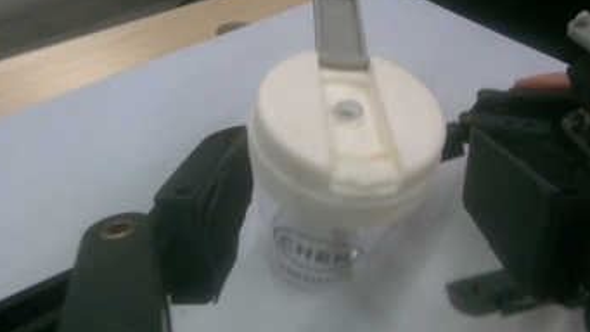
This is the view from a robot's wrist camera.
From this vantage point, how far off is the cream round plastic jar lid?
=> About 14.0 centimetres
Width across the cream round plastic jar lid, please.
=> About 7.2 centimetres
